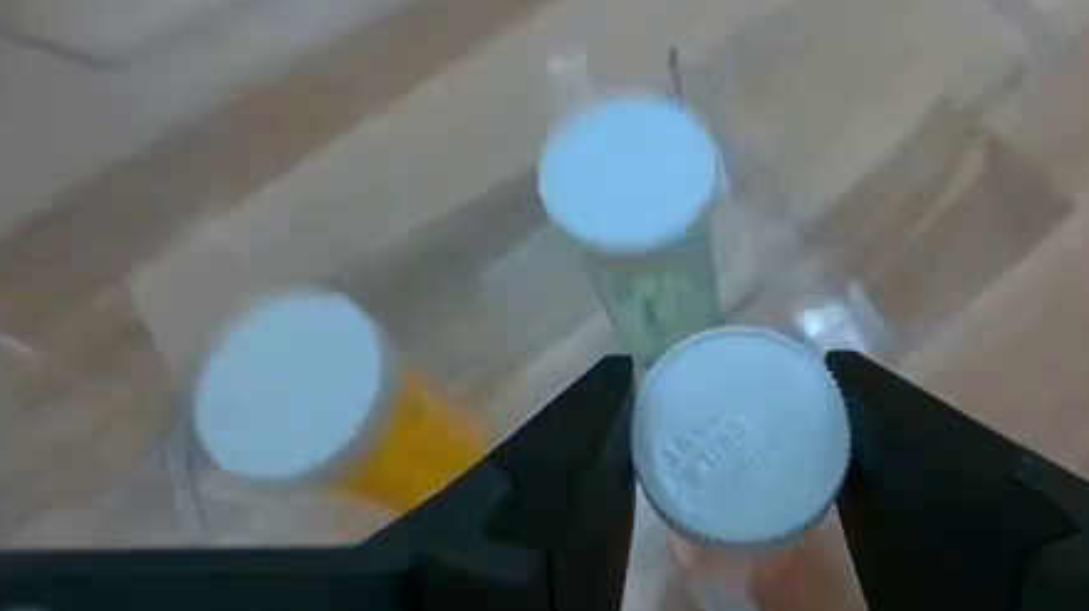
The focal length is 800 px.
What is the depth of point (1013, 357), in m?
0.165
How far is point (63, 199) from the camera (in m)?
0.205
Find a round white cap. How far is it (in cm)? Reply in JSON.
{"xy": [627, 176], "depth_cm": 11.5}
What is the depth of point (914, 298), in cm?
17.3
